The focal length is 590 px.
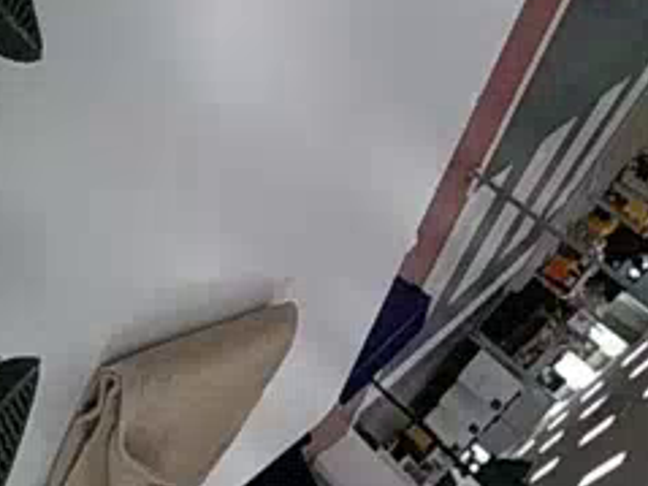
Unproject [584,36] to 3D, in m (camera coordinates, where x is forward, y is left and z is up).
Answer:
(3.564, -1.545, 1.235)

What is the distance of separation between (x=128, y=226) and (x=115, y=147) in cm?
5.7

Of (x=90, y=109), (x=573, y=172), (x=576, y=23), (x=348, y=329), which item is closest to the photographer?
(x=90, y=109)

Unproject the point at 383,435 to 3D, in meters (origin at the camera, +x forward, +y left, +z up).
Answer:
(7.611, -0.726, -2.415)

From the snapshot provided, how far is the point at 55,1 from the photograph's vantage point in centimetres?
18.2

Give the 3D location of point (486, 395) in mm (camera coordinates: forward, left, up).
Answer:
(8465, -2224, -2094)

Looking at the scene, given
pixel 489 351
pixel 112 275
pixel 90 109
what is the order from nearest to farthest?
1. pixel 90 109
2. pixel 112 275
3. pixel 489 351

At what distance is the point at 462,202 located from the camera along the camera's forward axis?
4.00m

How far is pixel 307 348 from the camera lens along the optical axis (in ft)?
2.19

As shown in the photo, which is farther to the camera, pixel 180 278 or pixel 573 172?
pixel 573 172

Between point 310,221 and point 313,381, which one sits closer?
point 310,221

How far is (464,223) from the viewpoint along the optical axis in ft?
14.63

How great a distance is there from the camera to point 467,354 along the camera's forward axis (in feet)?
28.63

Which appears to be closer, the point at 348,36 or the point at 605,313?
the point at 348,36

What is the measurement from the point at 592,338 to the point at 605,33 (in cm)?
617.2

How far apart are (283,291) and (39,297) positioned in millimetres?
252

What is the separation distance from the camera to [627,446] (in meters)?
6.61

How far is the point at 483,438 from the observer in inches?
327.93

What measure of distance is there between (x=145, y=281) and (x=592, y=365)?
9545 millimetres

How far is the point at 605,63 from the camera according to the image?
4.35 meters

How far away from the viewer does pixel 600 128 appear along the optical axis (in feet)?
18.74

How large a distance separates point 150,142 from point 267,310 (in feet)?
0.80

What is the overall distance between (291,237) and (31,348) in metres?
0.20
